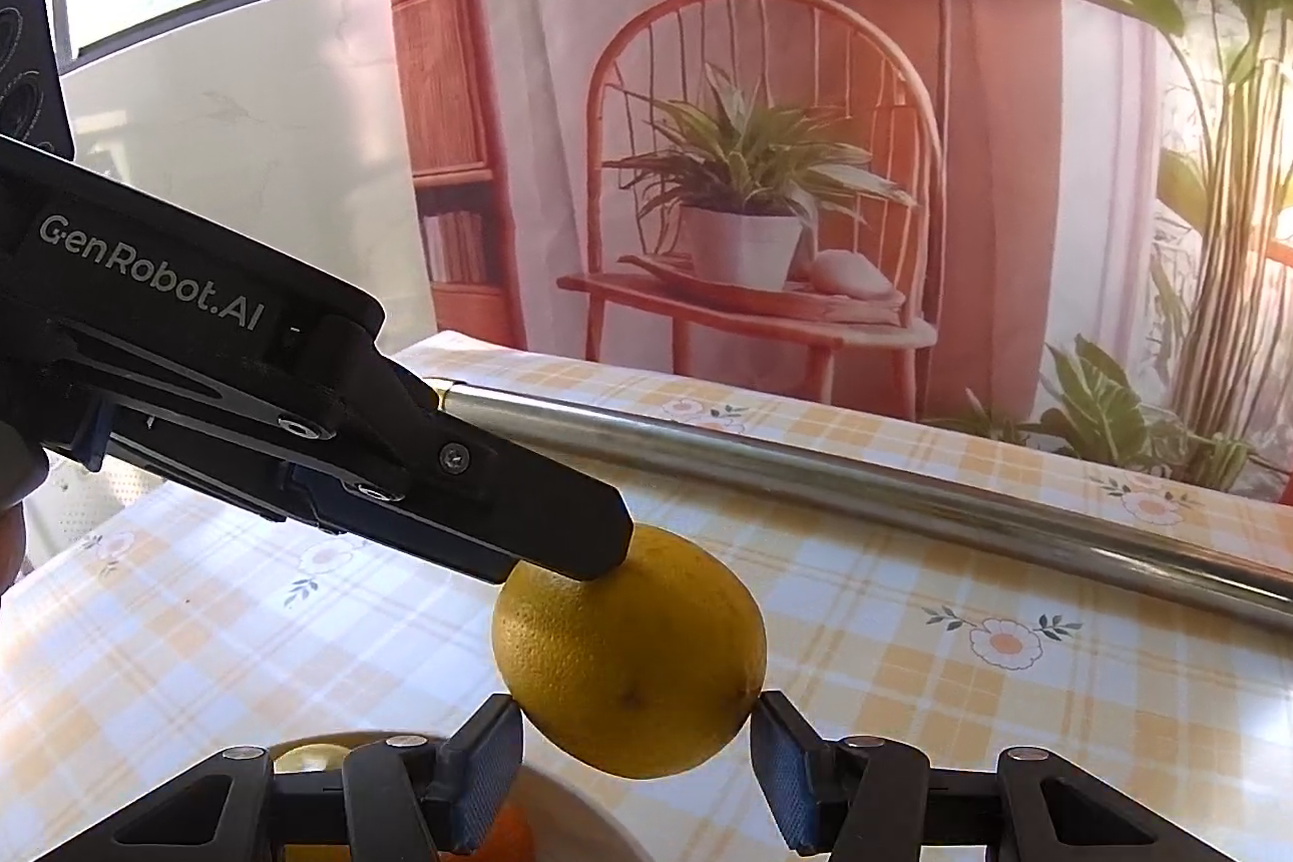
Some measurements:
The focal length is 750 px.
Q: Would the yellow plaid cloth located at (x=194, y=627) have to move rightward in the picture to reach its centre?
A: yes
Q: Suppose the yellow plaid cloth located at (x=194, y=627) gets bumped leftward in the photo. Does that move it toward the centre?
A: no
